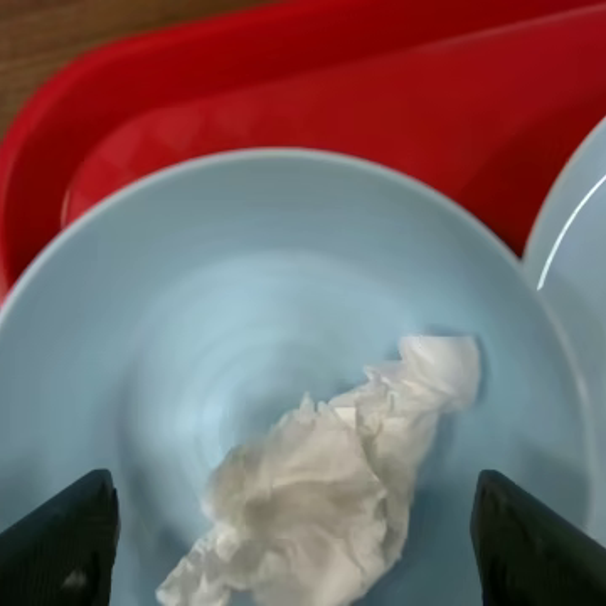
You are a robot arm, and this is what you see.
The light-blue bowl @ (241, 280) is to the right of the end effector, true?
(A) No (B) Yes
A
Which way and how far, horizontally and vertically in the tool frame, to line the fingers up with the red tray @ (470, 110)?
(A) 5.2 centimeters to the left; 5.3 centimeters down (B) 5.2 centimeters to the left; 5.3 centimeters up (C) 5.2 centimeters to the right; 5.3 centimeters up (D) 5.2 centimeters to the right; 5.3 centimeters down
C
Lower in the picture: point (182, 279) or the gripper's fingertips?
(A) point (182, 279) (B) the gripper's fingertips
B
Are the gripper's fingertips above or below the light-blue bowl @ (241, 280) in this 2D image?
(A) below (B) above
A
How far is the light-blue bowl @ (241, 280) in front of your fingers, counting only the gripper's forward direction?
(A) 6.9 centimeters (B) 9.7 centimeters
A
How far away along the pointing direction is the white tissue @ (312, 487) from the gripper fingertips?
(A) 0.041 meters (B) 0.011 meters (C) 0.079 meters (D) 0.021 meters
D
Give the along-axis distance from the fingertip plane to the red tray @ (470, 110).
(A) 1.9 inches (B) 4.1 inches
B
